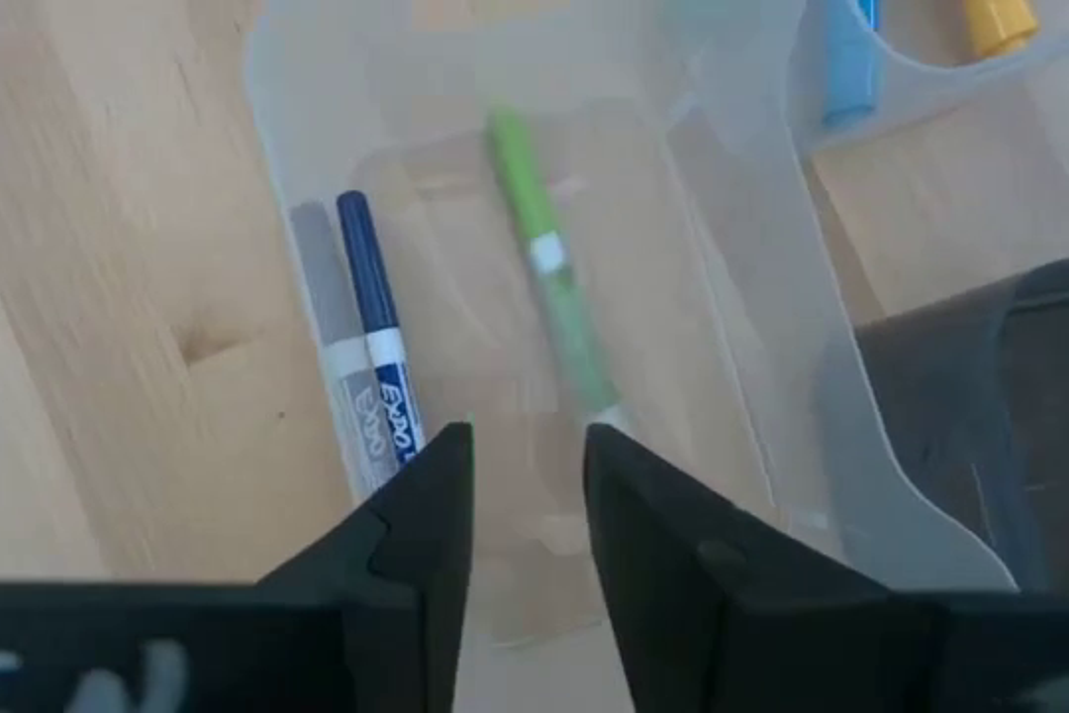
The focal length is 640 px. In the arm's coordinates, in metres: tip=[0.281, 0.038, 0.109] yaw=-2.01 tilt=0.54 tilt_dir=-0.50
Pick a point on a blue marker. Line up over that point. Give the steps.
Blue marker: pixel (383, 347)
Where the gripper would land: (489, 471)
Error right in the image ≈ -0.037 m
Error up in the image ≈ 0.041 m
Image right, in the arm's axes = (cos(yaw), sin(yaw)) = (cos(-2.01), sin(-2.01)) = (-0.425, -0.905)
Image up, in the arm's axes = (-sin(yaw), cos(yaw)) = (0.905, -0.425)
Move = error right * image right + error up * image up = -0.037 * (-0.425, -0.905) + 0.041 * (0.905, -0.425) = (0.053, 0.016) m
Target = tip + move = (0.281, 0.038) + (0.053, 0.016) = (0.334, 0.054) m
Length of the move = sqrt(0.053^2 + 0.016^2) = 0.055 m
Lined up to begin with (within 0.02 m)? 0.055 >= 0.02, so no
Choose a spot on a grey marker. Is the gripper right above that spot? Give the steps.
Grey marker: pixel (323, 325)
Where the gripper would land: (489, 471)
Error right in the image ≈ -0.059 m
Error up in the image ≈ 0.050 m
Image right, in the arm's axes = (cos(yaw), sin(yaw)) = (cos(-2.01), sin(-2.01)) = (-0.425, -0.905)
Image up, in the arm's axes = (-sin(yaw), cos(yaw)) = (0.905, -0.425)
Move = error right * image right + error up * image up = -0.059 * (-0.425, -0.905) + 0.050 * (0.905, -0.425) = (0.070, 0.032) m
Target = tip + move = (0.281, 0.038) + (0.070, 0.032) = (0.351, 0.070) m
Length of the move = sqrt(0.070^2 + 0.032^2) = 0.077 m
Lined up (within 0.02 m)? 0.077 >= 0.02, so no
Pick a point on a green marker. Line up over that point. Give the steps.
Green marker: pixel (549, 298)
Where the gripper would land: (489, 471)
Error right in the image ≈ 0.021 m
Error up in the image ≈ 0.062 m
Image right, in the arm's axes = (cos(yaw), sin(yaw)) = (cos(-2.01), sin(-2.01)) = (-0.425, -0.905)
Image up, in the arm's axes = (-sin(yaw), cos(yaw)) = (0.905, -0.425)
Move = error right * image right + error up * image up = 0.021 * (-0.425, -0.905) + 0.062 * (0.905, -0.425) = (0.047, -0.045) m
Target = tip + move = (0.281, 0.038) + (0.047, -0.045) = (0.328, -0.007) m
Length of the move = sqrt(0.047^2 + (-0.045)^2) = 0.065 m
Lined up to begin with (within 0.02 m)? 0.065 >= 0.02, so no
